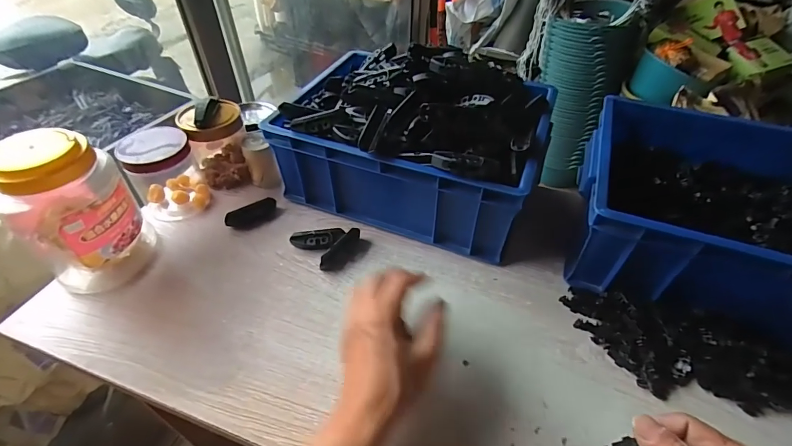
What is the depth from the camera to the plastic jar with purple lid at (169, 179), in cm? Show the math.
Opposite edges: (143, 129), (182, 220)
Real size across the line of sight ≈ 13.5 cm
Size in pixels = √((182 - 143)² + (220 - 129)²) = 99 px
Focal length ≈ 390 px
Depth = focal length · real size / size in pixels = 390 · 13.5 / 99 = 53.2 cm
